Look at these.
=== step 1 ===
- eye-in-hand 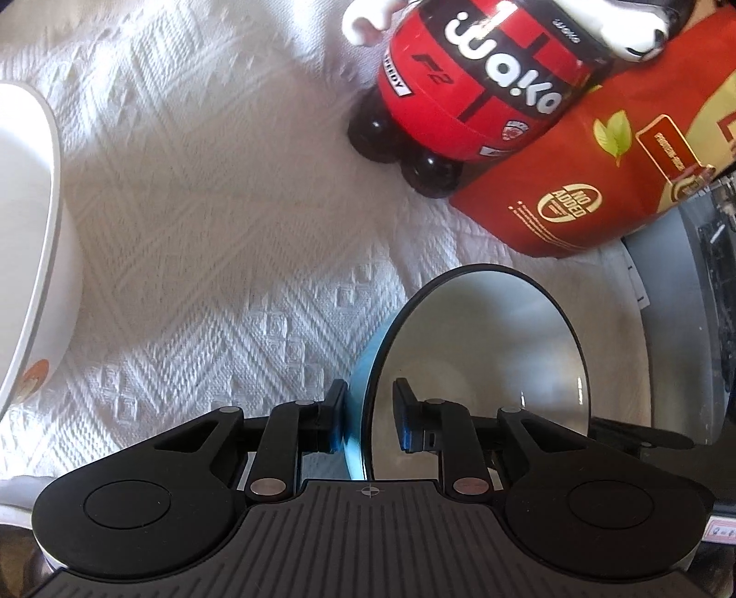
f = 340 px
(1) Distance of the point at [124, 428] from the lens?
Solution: From the lens, the point at [124, 428] is about 12.4 cm away.
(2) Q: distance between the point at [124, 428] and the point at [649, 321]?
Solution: Going straight from the point at [124, 428] to the point at [649, 321] covers 45.7 cm.
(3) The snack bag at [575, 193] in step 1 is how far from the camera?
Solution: The z-distance from the camera to the snack bag at [575, 193] in step 1 is 18.2 cm.
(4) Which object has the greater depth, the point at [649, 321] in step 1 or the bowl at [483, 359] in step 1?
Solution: From the camera's viewpoint, the farther of the point at [649, 321] in step 1 and the bowl at [483, 359] in step 1 is the point at [649, 321] in step 1.
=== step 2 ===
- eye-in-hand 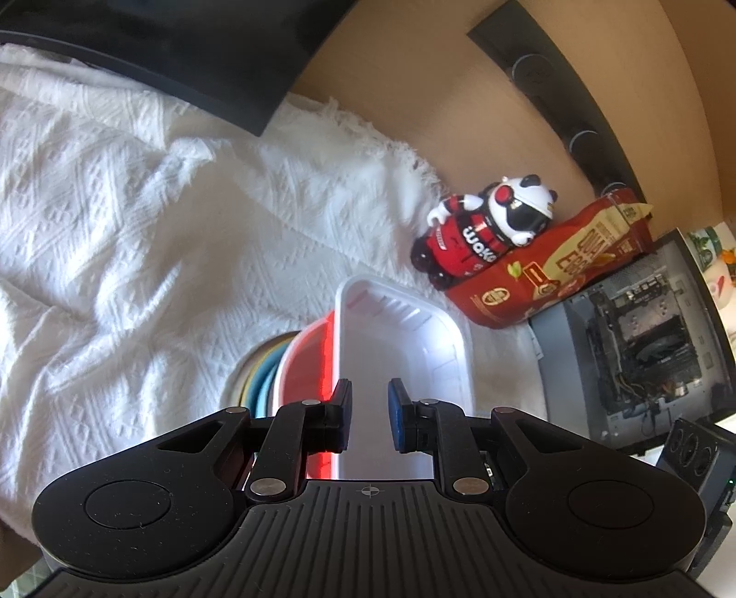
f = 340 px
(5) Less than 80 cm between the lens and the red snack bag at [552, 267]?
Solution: yes
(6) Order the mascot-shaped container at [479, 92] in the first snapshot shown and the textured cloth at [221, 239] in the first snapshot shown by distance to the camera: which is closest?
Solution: In the comparison between the mascot-shaped container at [479, 92] in the first snapshot shown and the textured cloth at [221, 239] in the first snapshot shown, the closer to the camera is the mascot-shaped container.
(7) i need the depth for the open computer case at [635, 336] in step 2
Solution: In camera coordinates, the open computer case at [635, 336] in step 2 has a depth of 49.1 cm.
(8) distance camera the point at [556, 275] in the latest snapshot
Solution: The distance between the camera and the point at [556, 275] in the latest snapshot comes out to 47.3 cm.
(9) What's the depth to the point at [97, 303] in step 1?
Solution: From the lens, the point at [97, 303] in step 1 is about 12.9 cm away.
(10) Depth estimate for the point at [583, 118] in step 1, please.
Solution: Looking through the camera, the point at [583, 118] in step 1 is about 14.3 cm away.
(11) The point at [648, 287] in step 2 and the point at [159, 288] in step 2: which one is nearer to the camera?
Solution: From the camera's viewpoint, the closer of the point at [648, 287] in step 2 and the point at [159, 288] in step 2 is the point at [159, 288] in step 2.
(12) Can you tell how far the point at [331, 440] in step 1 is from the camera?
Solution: Relative to the camera, the point at [331, 440] in step 1 sits at a depth of 9.9 cm.
